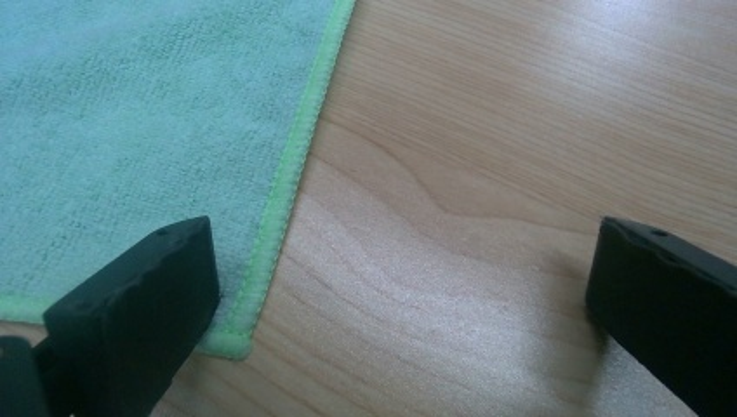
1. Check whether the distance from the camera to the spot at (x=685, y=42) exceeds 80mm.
yes
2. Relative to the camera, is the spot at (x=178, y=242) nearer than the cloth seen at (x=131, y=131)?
yes
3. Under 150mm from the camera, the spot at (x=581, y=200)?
yes
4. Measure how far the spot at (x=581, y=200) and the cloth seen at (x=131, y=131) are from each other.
131mm
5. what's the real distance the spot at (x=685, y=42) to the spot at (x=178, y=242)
179mm
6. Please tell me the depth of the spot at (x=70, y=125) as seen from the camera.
107mm
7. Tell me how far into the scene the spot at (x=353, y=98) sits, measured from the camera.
127mm
